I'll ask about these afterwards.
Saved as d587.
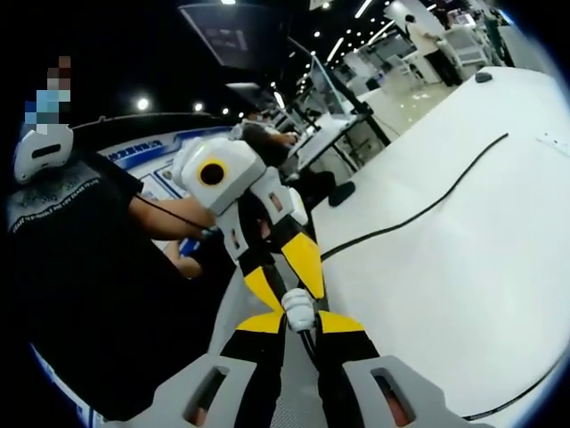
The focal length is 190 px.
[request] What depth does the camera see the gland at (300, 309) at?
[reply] 11.4 centimetres
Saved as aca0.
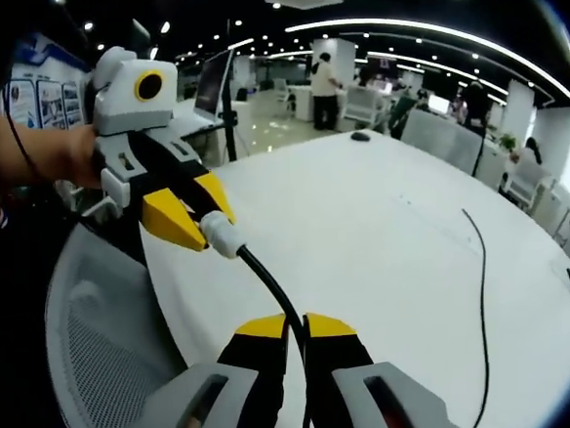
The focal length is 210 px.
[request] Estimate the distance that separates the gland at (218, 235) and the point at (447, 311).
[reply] 37.6 centimetres
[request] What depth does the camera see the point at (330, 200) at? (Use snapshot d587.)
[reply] 57.8 centimetres
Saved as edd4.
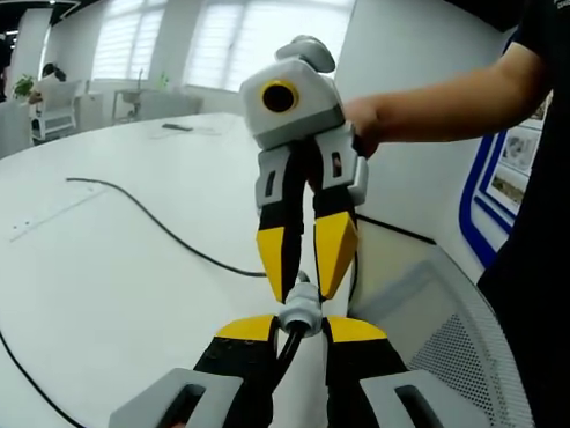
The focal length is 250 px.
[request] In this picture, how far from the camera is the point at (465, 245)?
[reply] 168.9 centimetres
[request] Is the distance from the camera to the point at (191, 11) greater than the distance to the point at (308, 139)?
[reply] yes
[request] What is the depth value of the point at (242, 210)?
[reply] 56.0 centimetres
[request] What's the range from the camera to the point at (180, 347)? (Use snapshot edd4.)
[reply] 23.8 centimetres
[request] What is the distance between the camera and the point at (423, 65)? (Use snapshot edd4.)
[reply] 168.7 centimetres
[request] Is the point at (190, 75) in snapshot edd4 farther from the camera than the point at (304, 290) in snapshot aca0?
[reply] yes
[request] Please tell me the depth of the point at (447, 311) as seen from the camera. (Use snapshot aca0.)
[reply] 24.4 centimetres
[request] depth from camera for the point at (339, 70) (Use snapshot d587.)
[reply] 385.3 centimetres
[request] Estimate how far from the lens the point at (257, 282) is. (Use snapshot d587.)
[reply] 15.0 centimetres
